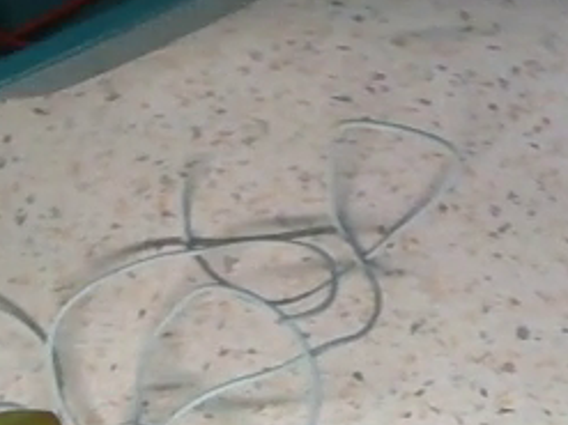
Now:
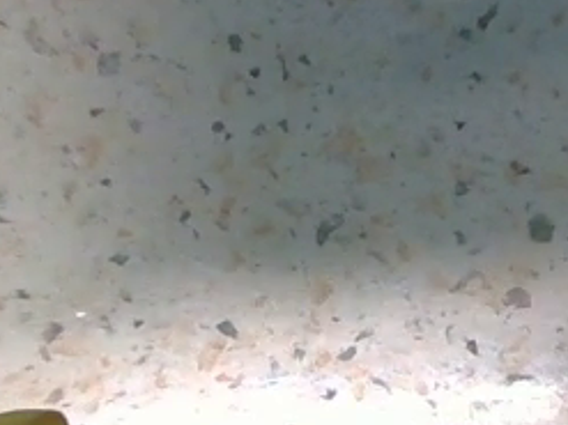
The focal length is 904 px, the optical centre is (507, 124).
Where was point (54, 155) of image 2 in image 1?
[282, 278]
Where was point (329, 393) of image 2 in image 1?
[407, 414]
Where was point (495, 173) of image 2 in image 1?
[502, 303]
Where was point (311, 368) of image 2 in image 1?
[399, 399]
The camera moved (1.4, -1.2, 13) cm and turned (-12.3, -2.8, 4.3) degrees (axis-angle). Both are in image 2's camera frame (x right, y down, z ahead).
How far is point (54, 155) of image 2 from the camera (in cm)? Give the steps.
In image 1: (282, 278)
Lens distortion: small
With the camera's turn undone = (282, 278) rotated by (12.3, 2.8, -4.3) degrees = (336, 96)
Disparity in x = 336 - 54 = 282 px
Pixels from centre = 336 - 507 = -171 px
Depth = (focal length × move right - pixels from centre × move ahead) / disparity = (904 × 1.4 - (-171) × 13) / 282 = (1265.6 - (-2223)) / 282 = 3488.6 / 282 = 12.4 cm
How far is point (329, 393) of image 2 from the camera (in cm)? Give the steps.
In image 1: (407, 414)
Lens distortion: small
With the camera's turn undone = (407, 414) rotated by (12.3, 2.8, -4.3) degrees = (469, 215)
Disparity in y = 215 - 393 = -178 px
Pixels from centre = 215 - 124 = 91 px
Depth = (focal length × move down - pixels from centre × move ahead) / disparity = (904 × (-1.2) - 91 × 13) / (-178) = (-1084.8 - 1183) / (-178) = -2267.8 / (-178) = 12.7 cm
